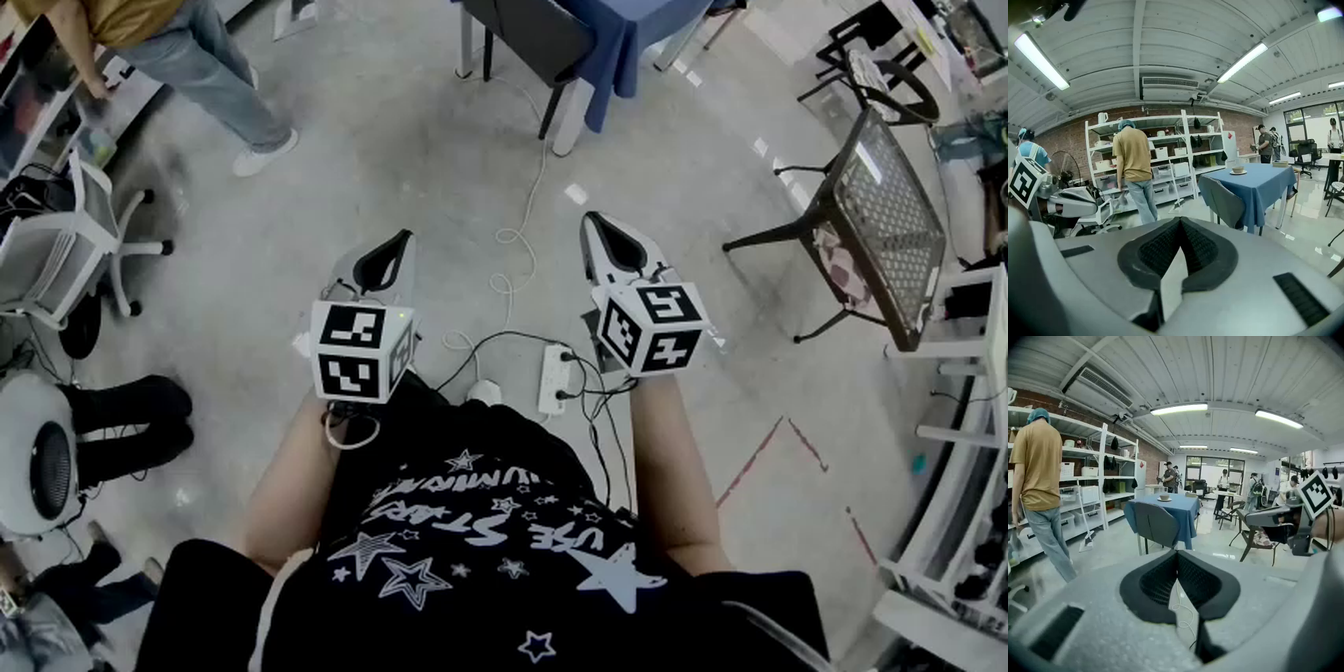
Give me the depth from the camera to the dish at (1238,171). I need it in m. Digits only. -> 0.77
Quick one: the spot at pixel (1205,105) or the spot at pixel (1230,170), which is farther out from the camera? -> spot at pixel (1205,105)
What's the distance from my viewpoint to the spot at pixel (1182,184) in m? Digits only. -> 1.99
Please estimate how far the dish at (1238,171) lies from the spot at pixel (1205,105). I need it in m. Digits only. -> 2.87
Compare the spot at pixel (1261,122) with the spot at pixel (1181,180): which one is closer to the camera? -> spot at pixel (1181,180)
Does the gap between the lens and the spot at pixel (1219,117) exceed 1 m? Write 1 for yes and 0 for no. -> 1
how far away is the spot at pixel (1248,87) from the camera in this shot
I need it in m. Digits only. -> 2.17
